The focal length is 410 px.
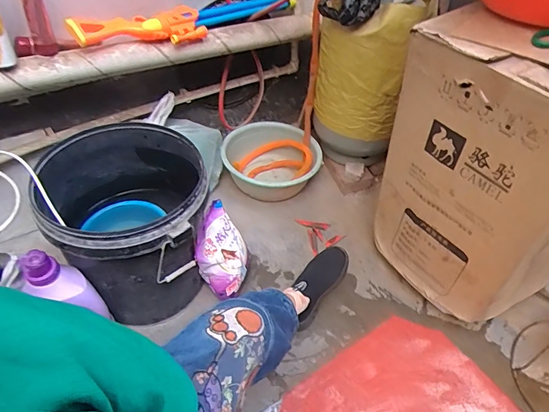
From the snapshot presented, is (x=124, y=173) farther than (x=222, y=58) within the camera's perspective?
No

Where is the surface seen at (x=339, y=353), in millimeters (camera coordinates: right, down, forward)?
(165, 376, 1049)

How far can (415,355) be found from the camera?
3.452 ft

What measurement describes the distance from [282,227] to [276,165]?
0.260 m

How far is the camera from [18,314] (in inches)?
9.08

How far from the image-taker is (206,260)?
1.020 meters

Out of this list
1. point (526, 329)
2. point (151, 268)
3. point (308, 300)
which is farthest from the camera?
point (526, 329)

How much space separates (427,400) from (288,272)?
0.473 m

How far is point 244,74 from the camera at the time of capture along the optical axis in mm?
1359

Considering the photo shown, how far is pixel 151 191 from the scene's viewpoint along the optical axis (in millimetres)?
1136

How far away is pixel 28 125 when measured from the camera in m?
1.081

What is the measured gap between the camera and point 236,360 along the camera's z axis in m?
0.626

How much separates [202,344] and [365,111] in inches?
36.31

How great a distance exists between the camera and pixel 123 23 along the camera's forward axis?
965mm

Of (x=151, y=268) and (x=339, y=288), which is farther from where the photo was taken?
(x=339, y=288)

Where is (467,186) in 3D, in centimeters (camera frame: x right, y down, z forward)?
(40.7, -4.1, 86.9)

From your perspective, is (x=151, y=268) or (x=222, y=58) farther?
(x=222, y=58)

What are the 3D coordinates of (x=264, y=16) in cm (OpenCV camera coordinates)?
(-3.1, -57.6, 125.1)

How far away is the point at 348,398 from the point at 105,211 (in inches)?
30.28

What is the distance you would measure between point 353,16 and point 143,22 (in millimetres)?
534

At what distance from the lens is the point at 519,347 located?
3.567 ft

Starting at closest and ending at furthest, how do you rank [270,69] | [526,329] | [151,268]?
[151,268]
[526,329]
[270,69]

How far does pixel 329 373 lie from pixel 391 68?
0.830 meters
